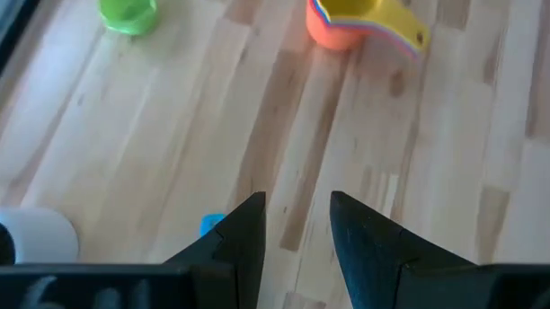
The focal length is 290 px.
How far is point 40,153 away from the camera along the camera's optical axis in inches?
13.24

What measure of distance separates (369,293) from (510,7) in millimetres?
475

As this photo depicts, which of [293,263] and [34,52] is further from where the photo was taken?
[34,52]

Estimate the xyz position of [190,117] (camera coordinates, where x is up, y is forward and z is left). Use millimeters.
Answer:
(44, 346, 101)

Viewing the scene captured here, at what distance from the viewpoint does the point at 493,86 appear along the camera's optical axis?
1.164 ft

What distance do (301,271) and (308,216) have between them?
0.194 feet

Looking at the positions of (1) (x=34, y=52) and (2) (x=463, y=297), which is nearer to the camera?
(2) (x=463, y=297)

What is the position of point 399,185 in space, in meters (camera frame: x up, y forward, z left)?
(-0.035, 0.328, -0.141)

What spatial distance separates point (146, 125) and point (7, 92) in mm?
179

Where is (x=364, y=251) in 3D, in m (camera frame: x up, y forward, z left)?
(-0.026, 0.076, -0.024)

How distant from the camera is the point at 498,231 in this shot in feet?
1.042

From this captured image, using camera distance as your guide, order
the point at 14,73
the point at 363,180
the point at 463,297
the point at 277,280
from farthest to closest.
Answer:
the point at 14,73
the point at 363,180
the point at 277,280
the point at 463,297

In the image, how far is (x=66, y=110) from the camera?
13.66 inches

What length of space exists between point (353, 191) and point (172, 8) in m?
0.325

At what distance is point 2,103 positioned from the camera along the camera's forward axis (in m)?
0.348

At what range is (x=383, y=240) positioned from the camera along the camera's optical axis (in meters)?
0.069

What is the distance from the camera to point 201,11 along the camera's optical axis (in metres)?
0.376

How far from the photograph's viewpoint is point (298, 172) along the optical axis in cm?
33.2

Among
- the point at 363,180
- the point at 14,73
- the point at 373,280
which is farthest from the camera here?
the point at 14,73

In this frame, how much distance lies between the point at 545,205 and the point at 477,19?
0.242 meters

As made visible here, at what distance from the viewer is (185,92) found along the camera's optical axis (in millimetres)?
353

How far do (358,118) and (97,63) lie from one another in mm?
328
